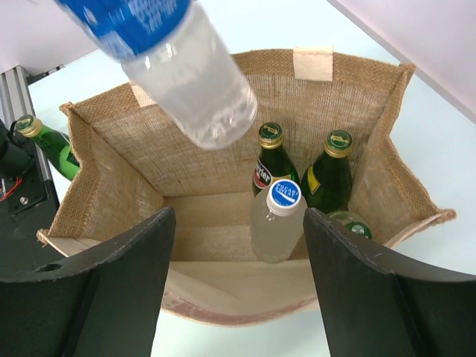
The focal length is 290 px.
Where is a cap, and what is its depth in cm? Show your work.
Pixel: (338, 146)
Endpoints: (324, 144), (352, 144)
Size in the image = 352 − 324 = 28 px
Real size ≈ 2.8 cm
Depth = focal length × real size / size in the image = 290 × 2.8 / 28 = 29.0 cm
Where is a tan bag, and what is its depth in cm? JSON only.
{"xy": [141, 167], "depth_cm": 40.4}
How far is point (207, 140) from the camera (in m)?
0.21
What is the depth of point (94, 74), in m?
0.67
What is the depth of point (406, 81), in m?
0.24
